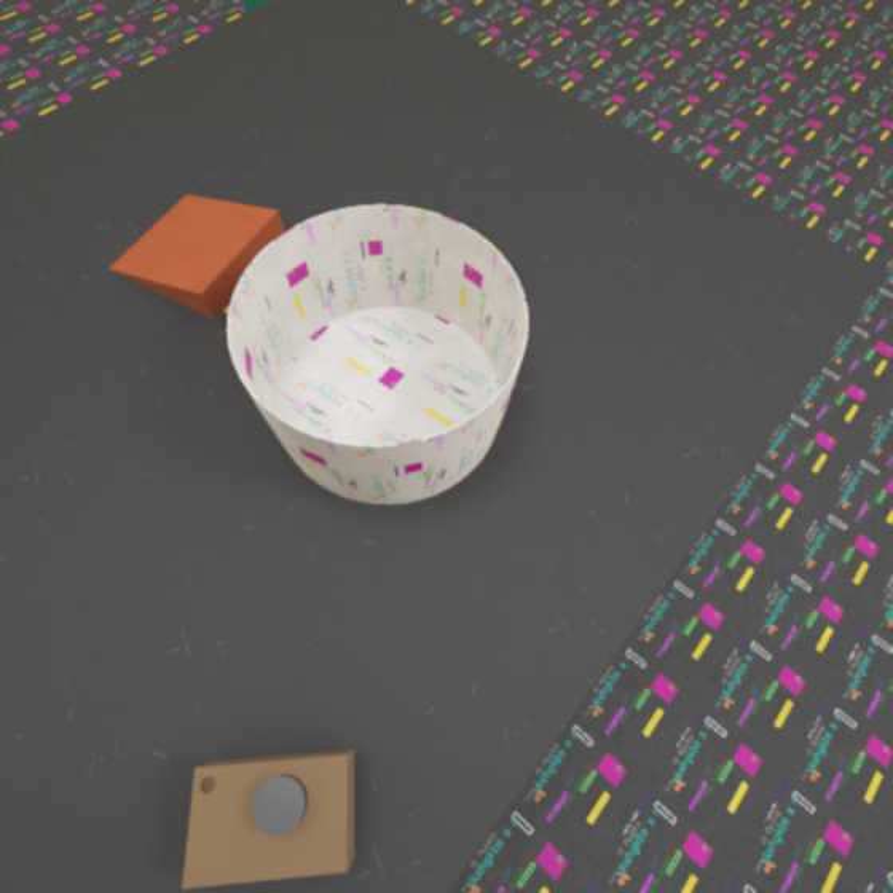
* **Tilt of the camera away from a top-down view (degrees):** 25
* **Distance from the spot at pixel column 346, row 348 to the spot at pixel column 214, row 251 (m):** 0.19
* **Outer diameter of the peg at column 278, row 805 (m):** 0.03
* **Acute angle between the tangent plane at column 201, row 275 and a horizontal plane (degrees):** 15
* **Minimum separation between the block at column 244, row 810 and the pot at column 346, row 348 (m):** 0.20
